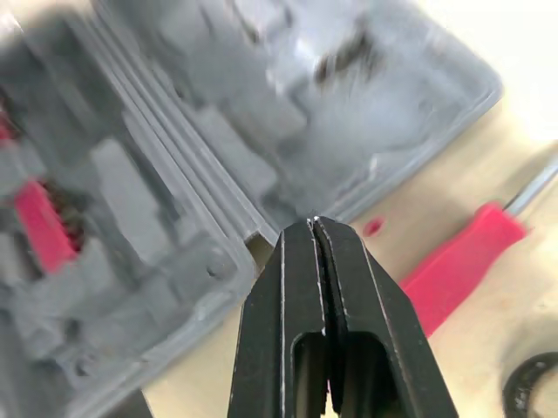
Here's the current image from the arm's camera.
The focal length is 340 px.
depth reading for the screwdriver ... 13.1 cm
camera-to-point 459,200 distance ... 14.9 cm
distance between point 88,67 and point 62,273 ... 11.9 cm
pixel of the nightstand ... No nightstand in view
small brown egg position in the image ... Small brown egg not visible
